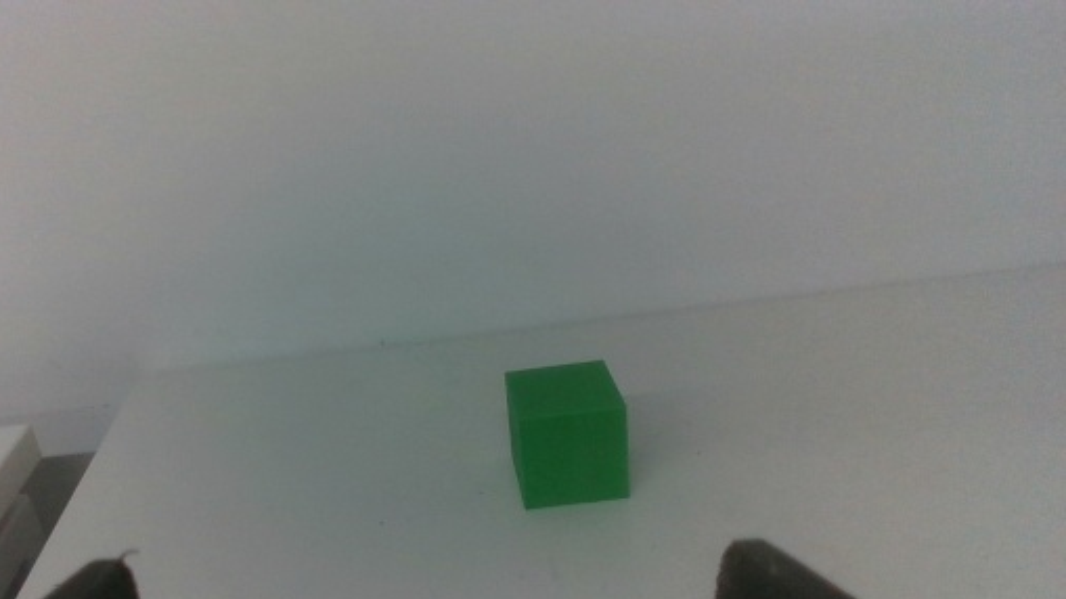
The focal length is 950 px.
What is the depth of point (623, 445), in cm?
44.6
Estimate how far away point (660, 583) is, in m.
0.402
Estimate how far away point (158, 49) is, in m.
0.577
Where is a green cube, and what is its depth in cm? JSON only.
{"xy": [566, 401], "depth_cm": 45.1}
